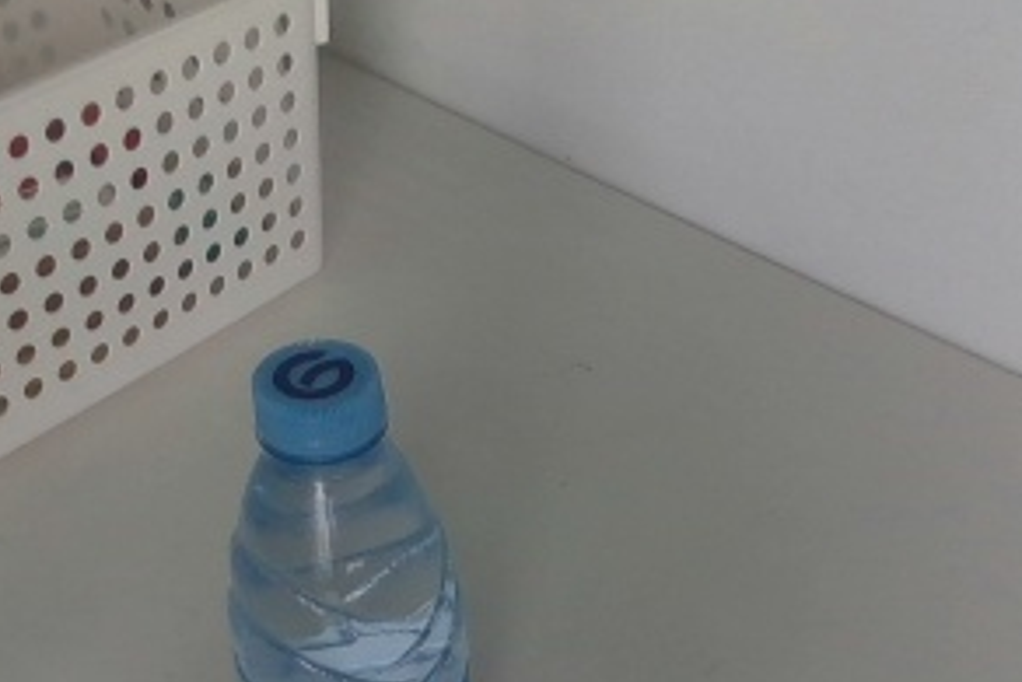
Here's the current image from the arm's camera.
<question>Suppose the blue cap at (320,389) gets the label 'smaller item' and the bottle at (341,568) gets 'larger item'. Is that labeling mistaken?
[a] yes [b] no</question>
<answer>b</answer>
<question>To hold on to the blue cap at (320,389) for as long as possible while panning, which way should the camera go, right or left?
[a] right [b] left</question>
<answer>b</answer>
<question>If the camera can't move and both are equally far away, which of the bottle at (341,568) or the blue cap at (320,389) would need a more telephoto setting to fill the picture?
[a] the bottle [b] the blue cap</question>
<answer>b</answer>
